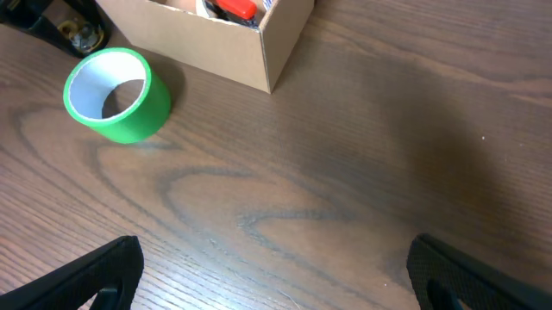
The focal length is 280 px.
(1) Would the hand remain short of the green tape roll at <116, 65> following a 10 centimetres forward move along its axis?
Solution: yes
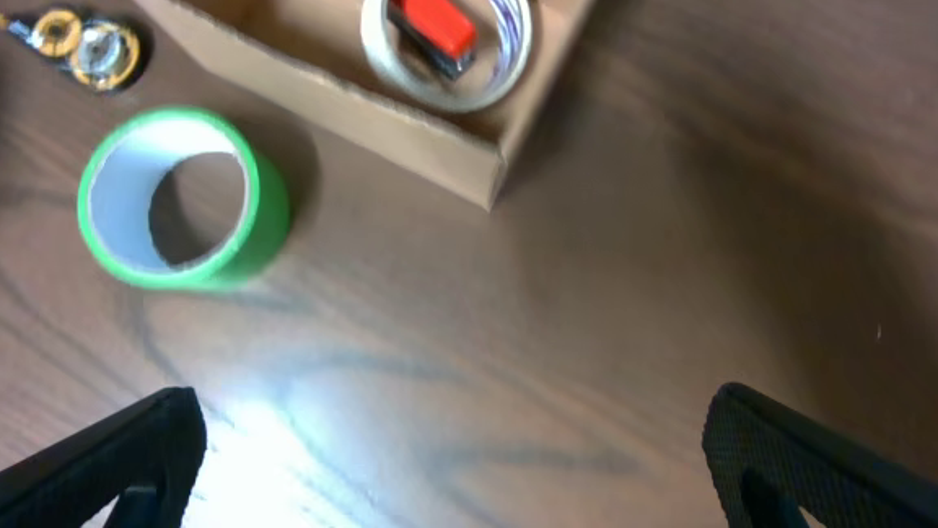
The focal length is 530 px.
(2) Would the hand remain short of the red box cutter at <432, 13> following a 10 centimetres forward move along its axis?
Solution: yes
